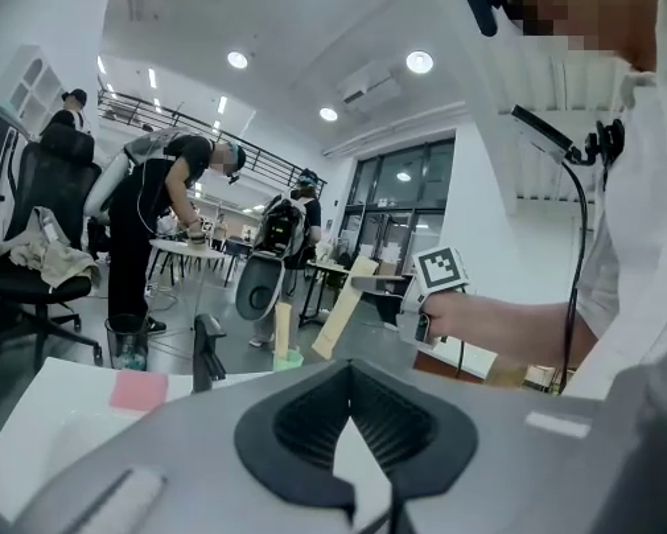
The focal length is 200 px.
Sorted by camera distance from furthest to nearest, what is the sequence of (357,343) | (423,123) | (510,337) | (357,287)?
(423,123), (357,343), (357,287), (510,337)

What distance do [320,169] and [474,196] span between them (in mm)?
5246

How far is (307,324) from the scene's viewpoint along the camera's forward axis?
2.36 m

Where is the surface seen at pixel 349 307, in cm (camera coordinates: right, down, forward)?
(3.0, 7.9, 38.3)

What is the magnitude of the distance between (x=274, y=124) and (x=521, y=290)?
25.420 feet

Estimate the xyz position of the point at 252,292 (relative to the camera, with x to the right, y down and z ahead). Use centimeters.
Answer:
(-59.5, 19.0, 142.4)

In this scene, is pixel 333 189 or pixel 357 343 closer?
pixel 357 343

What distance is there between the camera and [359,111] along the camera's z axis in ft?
15.77

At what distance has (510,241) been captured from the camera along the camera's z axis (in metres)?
2.57

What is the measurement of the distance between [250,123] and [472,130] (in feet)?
20.44

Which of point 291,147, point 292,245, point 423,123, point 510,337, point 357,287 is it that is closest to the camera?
point 510,337

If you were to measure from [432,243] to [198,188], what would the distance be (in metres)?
6.68

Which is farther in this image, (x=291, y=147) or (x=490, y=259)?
(x=291, y=147)

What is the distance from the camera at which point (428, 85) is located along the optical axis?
3.27 meters

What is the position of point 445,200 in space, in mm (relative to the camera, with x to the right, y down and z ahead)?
(2435, -1469, 3819)

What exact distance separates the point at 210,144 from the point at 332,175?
242.34 inches

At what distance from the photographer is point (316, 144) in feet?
21.26

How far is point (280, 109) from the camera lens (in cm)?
511.0

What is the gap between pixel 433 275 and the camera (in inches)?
10.33

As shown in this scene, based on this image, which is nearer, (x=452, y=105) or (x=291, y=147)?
(x=452, y=105)

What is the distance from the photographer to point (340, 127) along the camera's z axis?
5.66 metres

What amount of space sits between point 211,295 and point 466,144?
5.30 metres

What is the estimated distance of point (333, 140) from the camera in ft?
20.98
